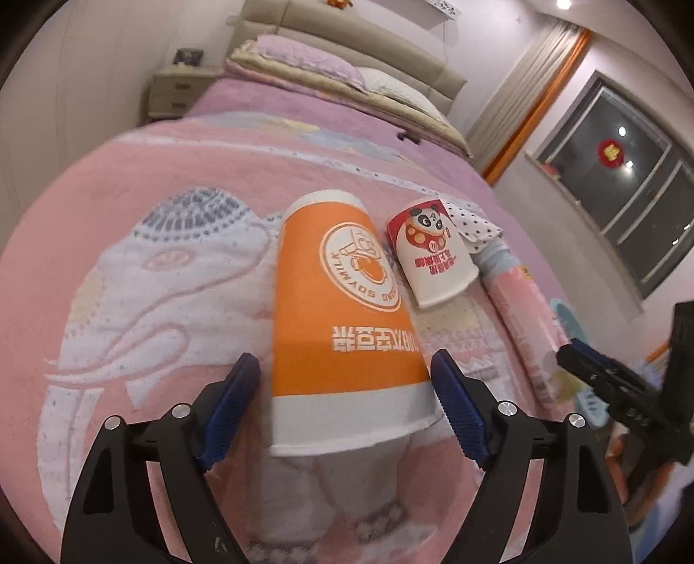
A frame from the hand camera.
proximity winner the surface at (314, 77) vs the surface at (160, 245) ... surface at (160, 245)
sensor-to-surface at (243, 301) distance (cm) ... 13.3
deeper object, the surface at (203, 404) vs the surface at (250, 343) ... surface at (250, 343)
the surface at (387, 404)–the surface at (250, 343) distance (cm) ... 7.2
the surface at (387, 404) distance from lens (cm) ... 8.8
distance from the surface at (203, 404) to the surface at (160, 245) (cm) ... 10.2
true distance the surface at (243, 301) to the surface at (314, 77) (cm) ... 145.9
